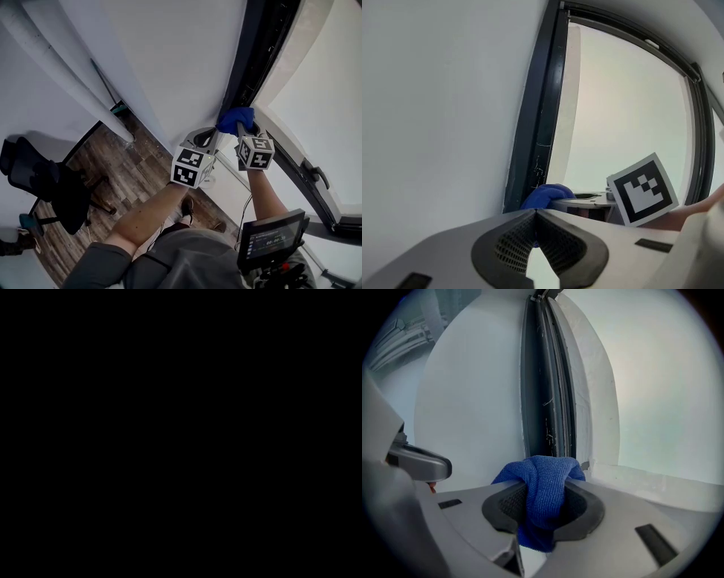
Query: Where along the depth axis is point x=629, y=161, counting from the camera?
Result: 32.7cm
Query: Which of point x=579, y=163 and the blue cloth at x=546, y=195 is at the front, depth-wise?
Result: The blue cloth at x=546, y=195
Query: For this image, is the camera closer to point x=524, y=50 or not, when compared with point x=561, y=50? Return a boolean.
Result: True
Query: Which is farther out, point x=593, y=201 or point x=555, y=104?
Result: Point x=555, y=104
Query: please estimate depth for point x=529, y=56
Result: 21.9cm
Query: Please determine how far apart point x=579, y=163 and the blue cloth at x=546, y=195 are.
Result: 19.1cm
